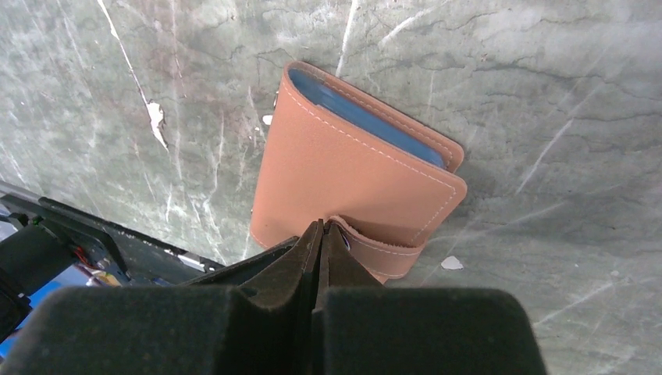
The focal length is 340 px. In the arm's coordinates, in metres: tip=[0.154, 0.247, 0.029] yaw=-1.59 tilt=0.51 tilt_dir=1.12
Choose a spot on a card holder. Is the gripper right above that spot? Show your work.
Card holder: at (341, 177)
Where the gripper would land: (344, 201)
Error right in the image ≈ 0.006 m
Error up in the image ≈ 0.028 m
Image right, in the arm's axes = (cos(yaw), sin(yaw)) = (cos(-1.59), sin(-1.59)) = (-0.019, -1.000)
Image up, in the arm's axes = (-sin(yaw), cos(yaw)) = (1.000, -0.019)
Move = error right × image right + error up × image up = 0.006 × (-0.019, -1.000) + 0.028 × (1.000, -0.019) = (0.028, -0.007) m
New position = tip + move = (0.154, 0.247) + (0.028, -0.007) = (0.182, 0.240) m
Length of the move = √(0.028² + (-0.007)²) = 0.029 m
Lined up (within 0.02 m)? 0.029 ≥ 0.02, so no
